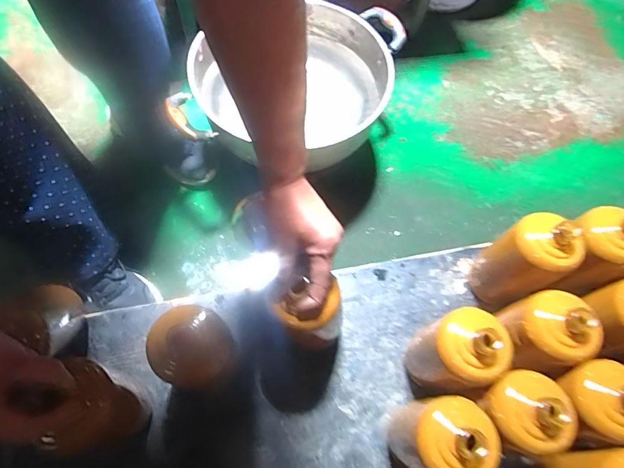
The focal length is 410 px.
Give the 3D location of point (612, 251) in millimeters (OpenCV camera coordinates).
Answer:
(354, 20, 483)

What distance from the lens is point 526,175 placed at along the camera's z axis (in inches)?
33.51

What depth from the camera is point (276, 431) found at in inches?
20.79

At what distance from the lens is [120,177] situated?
2.809 feet

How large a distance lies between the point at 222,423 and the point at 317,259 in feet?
0.92

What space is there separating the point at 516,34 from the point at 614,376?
2.917 feet

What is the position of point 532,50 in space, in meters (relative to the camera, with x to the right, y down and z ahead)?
(0.537, -0.447, 0.997)

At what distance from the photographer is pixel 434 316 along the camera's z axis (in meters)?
0.60

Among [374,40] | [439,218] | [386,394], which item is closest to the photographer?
[386,394]

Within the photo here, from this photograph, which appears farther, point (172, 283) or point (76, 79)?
point (76, 79)

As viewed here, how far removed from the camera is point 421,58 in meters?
0.98

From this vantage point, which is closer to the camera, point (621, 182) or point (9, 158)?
point (9, 158)

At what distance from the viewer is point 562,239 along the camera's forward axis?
1.526 feet

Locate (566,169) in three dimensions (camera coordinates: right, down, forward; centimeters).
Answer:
(52.7, -13.4, 84.9)

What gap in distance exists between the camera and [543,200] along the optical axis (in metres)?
0.82

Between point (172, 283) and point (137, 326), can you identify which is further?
point (172, 283)

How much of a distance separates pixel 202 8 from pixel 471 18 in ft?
3.38

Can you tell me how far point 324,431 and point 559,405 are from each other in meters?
0.28

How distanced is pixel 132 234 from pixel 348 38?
587 mm

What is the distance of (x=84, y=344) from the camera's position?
1.811 ft

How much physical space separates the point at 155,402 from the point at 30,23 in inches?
37.04

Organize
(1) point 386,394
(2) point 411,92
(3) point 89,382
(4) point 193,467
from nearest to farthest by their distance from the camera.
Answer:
(3) point 89,382, (4) point 193,467, (1) point 386,394, (2) point 411,92

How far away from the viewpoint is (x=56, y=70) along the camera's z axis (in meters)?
0.91
